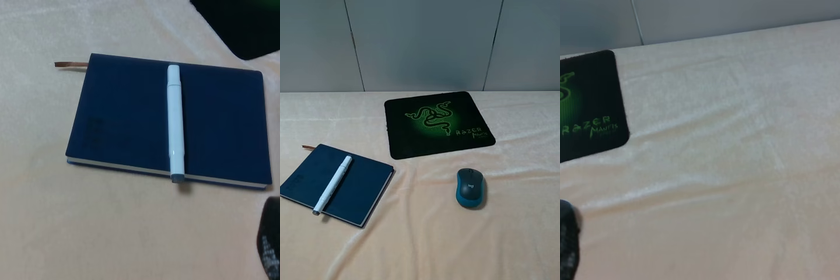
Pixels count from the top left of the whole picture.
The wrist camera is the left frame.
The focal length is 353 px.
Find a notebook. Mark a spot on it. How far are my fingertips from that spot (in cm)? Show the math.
Where the fingertips would meet: at (106, 228), depth ~ 12.4 cm
Notebook: at (122, 116), depth ~ 39.4 cm
Ahead = object depth - fingertip depth = 39.4 - 12.4 = 27.0 cm
Right of the fingertips ~ 2.6 cm
Down from the fingertips ~ -5.8 cm
Distance = sqrt(ahead**2 + right**2 + down**2) = sqrt(27.0**2 + 2.6**2 + (-5.8)**2) = 27.7 cm
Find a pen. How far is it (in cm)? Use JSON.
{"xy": [174, 122], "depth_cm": 37.5}
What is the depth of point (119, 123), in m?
0.39
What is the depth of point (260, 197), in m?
0.36
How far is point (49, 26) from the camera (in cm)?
49.5
